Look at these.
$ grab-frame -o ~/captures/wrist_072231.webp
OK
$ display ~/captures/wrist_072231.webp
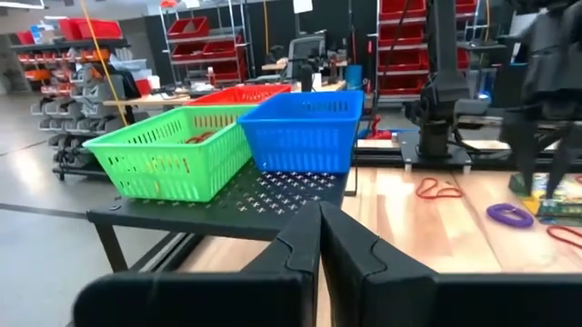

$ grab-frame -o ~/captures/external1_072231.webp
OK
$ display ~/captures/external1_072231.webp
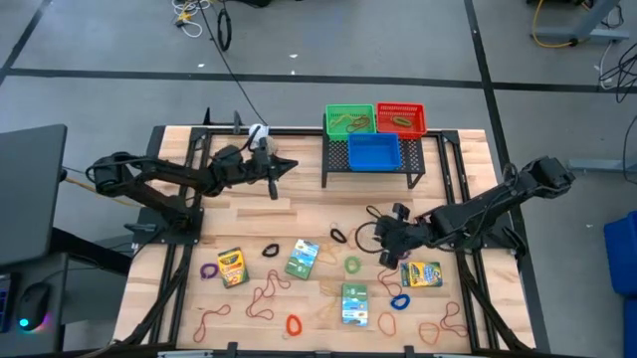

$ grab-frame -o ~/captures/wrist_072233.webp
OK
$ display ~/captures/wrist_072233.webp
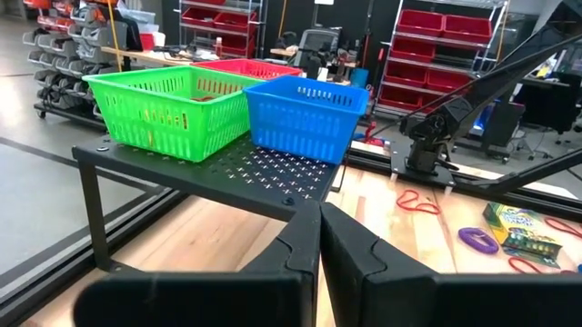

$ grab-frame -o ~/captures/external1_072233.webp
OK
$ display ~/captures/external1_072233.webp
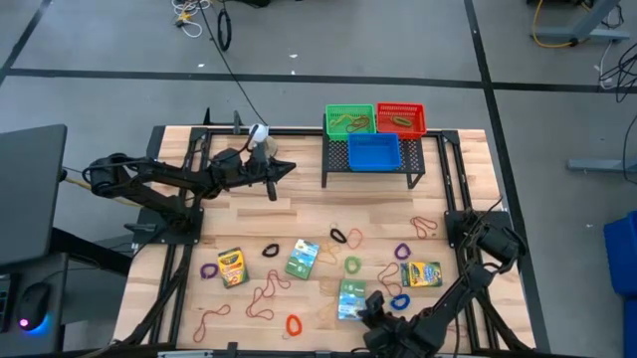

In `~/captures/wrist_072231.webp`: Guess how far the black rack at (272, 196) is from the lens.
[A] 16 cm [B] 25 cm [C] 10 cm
[B] 25 cm

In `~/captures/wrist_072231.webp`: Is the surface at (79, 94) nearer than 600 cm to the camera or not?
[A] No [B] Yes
[B] Yes

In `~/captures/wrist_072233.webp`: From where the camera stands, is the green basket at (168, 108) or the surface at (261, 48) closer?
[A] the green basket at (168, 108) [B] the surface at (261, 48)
[A] the green basket at (168, 108)

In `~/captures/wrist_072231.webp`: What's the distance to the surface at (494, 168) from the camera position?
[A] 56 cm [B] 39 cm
[A] 56 cm

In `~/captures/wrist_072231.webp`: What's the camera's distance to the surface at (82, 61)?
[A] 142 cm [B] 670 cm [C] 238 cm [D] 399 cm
[C] 238 cm

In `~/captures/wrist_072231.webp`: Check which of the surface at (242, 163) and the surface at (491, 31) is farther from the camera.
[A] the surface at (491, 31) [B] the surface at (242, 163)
[A] the surface at (491, 31)

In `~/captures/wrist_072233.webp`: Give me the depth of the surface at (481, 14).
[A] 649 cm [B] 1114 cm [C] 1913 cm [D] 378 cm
[D] 378 cm

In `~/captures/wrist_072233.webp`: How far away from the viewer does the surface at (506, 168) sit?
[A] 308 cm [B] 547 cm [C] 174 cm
[A] 308 cm

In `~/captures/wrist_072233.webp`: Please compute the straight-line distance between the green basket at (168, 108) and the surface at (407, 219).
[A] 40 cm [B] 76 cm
[A] 40 cm

